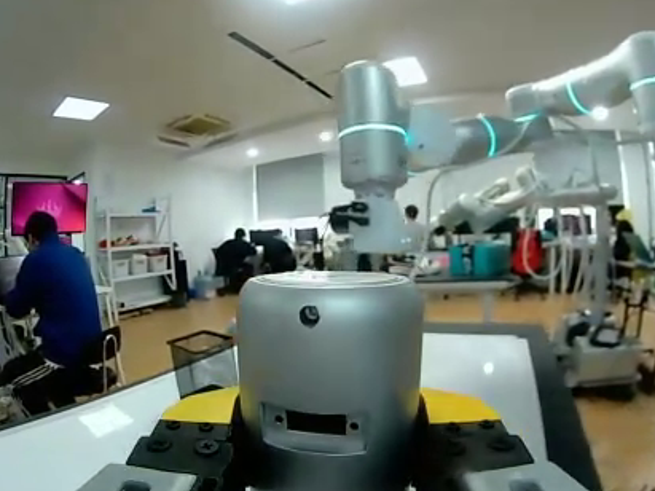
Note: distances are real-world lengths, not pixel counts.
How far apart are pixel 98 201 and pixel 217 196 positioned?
2216mm

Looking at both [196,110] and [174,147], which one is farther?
[174,147]

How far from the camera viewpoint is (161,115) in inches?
144.17

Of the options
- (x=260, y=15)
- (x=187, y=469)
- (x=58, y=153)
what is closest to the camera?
(x=187, y=469)

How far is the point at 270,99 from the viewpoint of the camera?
3.71 metres

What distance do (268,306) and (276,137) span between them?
513.2 centimetres

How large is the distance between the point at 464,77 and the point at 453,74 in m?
0.17

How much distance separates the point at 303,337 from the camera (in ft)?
0.24

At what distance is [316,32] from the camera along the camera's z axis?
236.0 cm

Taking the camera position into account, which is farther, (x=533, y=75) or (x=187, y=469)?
(x=533, y=75)

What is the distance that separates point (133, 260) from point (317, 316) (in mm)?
5075

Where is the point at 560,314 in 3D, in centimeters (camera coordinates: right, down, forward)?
(247.4, 74.2, 292.7)

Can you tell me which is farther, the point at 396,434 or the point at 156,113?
the point at 156,113

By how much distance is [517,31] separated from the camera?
6.941 ft

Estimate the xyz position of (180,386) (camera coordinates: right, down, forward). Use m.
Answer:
(-0.208, 0.199, 0.416)

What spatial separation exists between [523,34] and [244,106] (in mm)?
3187

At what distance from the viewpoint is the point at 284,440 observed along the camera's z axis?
7.3 centimetres

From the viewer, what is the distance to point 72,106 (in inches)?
107.03

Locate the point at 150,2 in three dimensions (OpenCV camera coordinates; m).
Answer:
(-1.219, -1.653, 1.616)

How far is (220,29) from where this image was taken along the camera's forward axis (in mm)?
2145

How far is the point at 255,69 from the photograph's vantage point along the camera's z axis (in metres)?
2.90

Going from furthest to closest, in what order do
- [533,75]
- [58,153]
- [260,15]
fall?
[58,153] → [533,75] → [260,15]

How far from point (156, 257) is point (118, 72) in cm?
298.0
